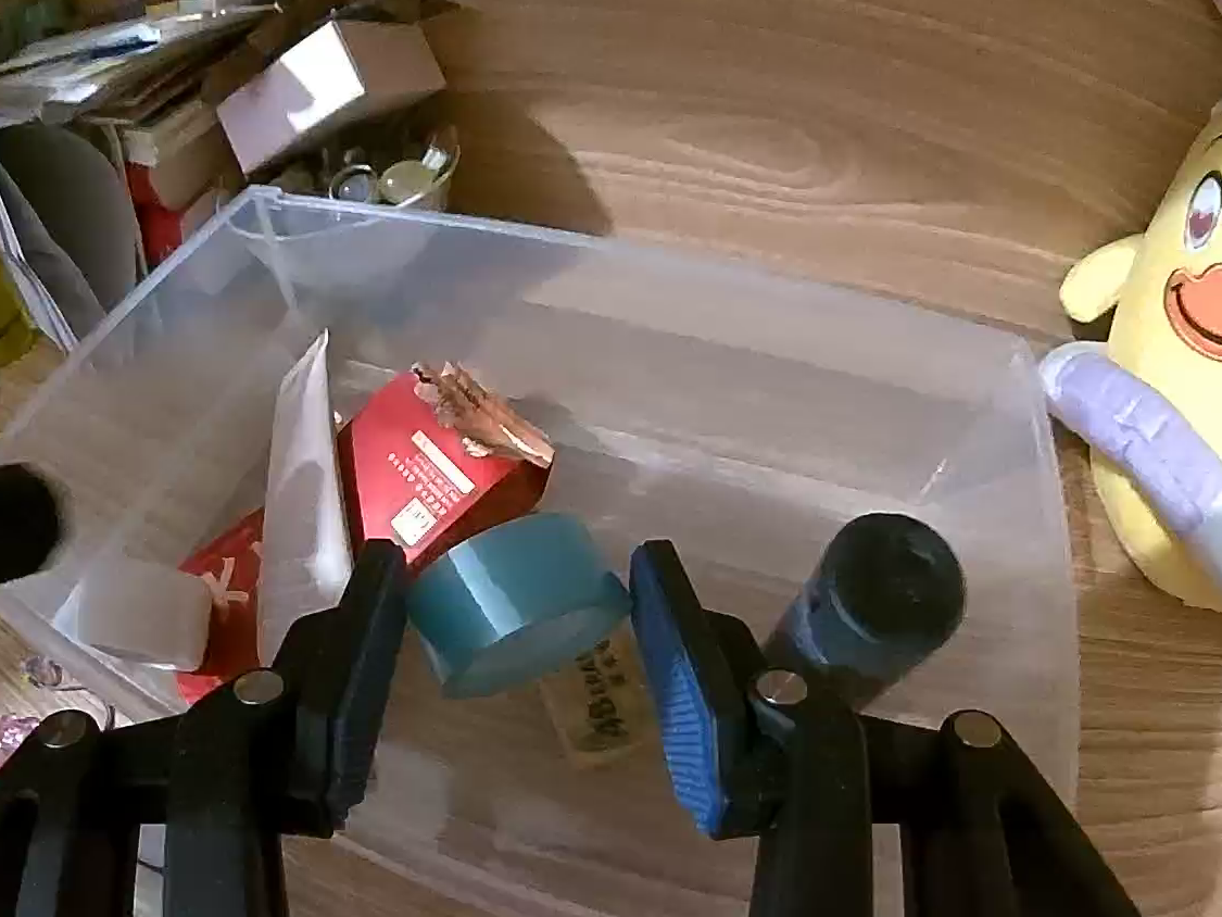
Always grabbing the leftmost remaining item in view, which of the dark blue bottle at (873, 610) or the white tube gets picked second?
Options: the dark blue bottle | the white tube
the dark blue bottle
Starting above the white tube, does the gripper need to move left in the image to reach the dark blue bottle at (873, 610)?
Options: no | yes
no
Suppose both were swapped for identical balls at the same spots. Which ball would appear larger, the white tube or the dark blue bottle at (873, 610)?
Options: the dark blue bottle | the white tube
the dark blue bottle
